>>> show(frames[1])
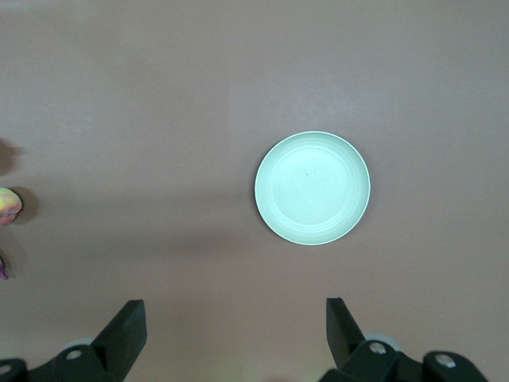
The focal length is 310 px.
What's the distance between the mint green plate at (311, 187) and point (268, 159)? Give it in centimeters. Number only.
10
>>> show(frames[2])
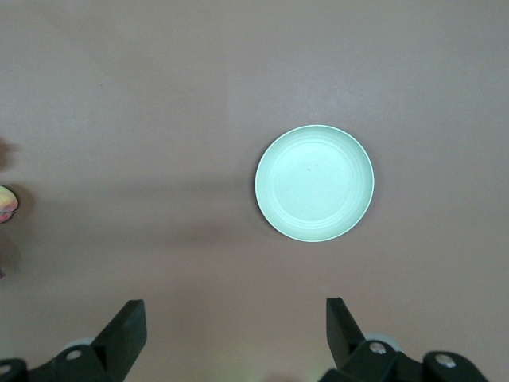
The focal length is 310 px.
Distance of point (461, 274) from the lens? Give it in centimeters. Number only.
62
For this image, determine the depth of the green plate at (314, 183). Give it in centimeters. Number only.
59
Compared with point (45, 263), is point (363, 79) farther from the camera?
no
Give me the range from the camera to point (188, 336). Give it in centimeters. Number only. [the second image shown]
67
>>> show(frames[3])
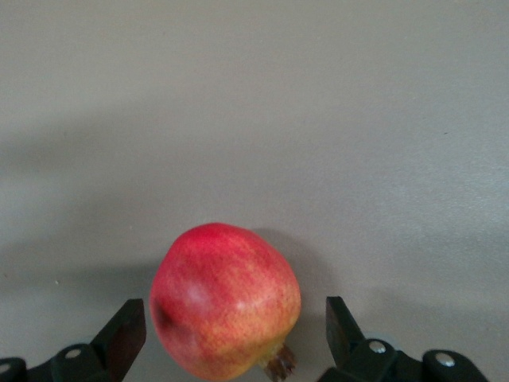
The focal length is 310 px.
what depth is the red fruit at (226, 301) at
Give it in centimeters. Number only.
13
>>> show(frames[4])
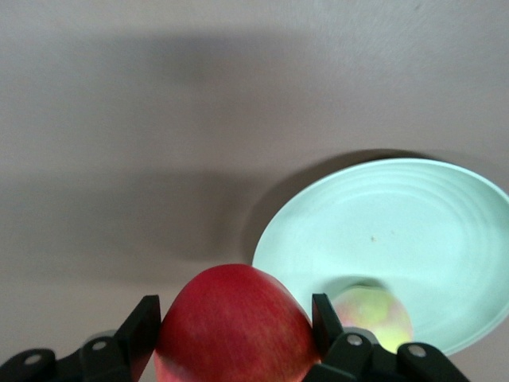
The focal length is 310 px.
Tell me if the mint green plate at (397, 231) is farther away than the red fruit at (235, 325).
yes
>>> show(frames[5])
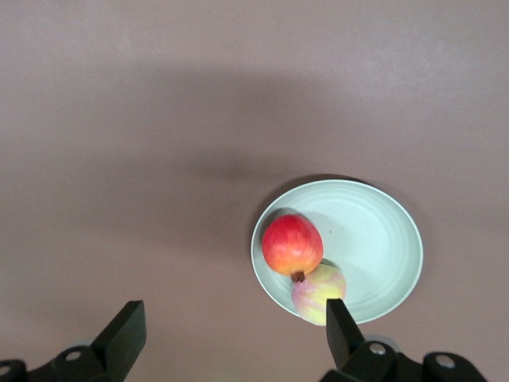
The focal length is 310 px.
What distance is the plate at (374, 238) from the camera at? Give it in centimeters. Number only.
41
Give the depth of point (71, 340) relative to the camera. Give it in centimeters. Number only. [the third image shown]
22
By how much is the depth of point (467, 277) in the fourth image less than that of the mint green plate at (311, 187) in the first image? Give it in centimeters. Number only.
35
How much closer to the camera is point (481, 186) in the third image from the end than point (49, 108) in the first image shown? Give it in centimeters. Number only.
43
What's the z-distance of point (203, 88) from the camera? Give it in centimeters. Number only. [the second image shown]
58
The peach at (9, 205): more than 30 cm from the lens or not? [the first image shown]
yes
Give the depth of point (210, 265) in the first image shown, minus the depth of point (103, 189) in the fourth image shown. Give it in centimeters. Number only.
38
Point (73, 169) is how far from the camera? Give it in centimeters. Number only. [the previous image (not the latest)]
26
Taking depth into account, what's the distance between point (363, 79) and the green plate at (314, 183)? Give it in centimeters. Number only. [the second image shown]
21
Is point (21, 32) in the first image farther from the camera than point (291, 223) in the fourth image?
yes
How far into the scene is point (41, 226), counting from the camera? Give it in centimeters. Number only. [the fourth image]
30
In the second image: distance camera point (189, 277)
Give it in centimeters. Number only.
64
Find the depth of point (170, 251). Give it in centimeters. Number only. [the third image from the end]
16
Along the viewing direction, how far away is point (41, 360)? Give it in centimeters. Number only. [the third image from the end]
23
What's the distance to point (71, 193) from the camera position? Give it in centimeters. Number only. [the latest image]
49
